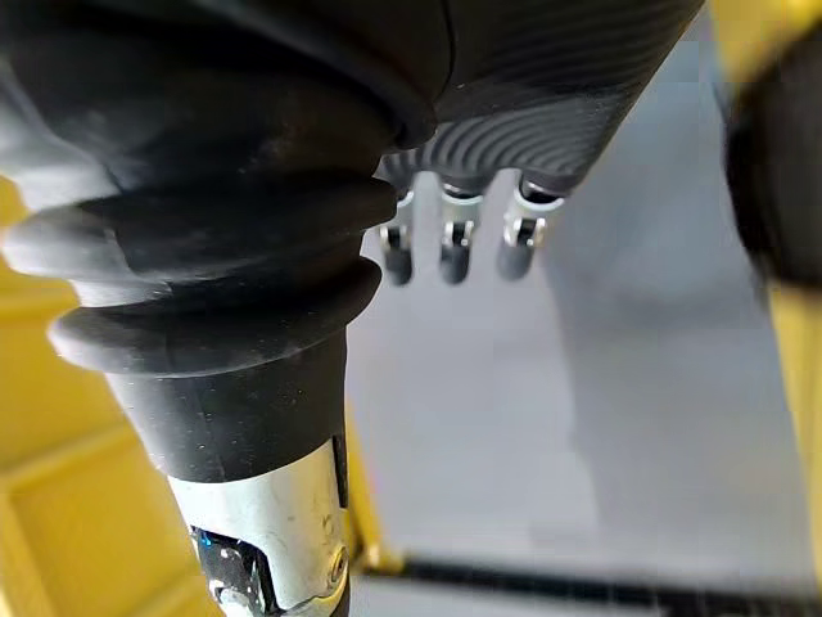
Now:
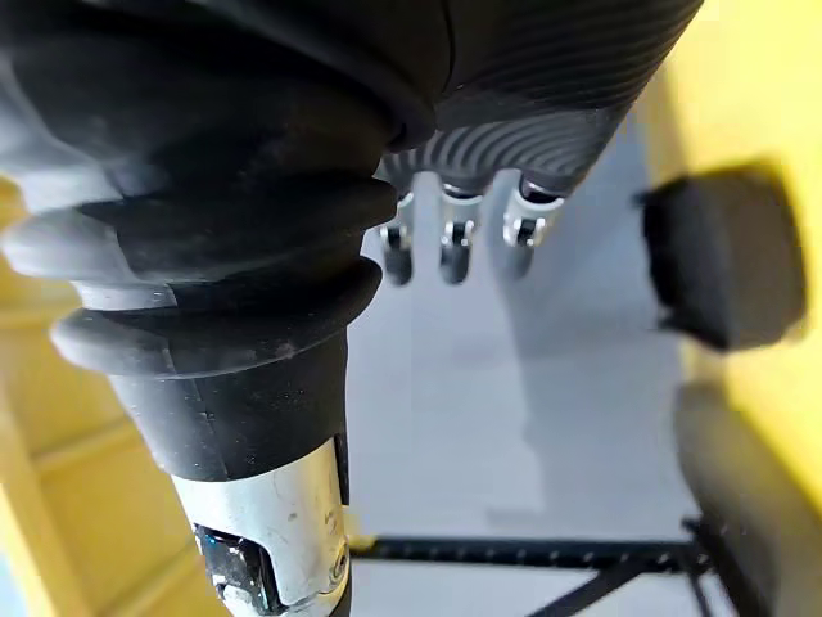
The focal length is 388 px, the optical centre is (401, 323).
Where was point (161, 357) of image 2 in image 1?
on the gripper
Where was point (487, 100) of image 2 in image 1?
on the gripper
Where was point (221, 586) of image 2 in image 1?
on the gripper
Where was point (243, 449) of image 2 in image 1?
on the gripper
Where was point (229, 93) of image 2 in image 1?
on the gripper
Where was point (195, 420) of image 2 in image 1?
on the gripper
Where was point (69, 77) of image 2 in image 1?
on the gripper
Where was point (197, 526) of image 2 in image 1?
on the gripper
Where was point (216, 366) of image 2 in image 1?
on the gripper
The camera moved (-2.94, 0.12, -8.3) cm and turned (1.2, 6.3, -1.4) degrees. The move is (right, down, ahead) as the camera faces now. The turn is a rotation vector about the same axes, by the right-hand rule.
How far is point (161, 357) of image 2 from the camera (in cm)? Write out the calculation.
Same point in image 1: it moves with the camera, so can't triangulate
Depth by eye ≈ 5.8 cm
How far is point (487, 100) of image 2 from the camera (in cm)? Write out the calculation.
Same point in image 1: it moves with the camera, so can't triangulate
Depth by eye ≈ 8.0 cm
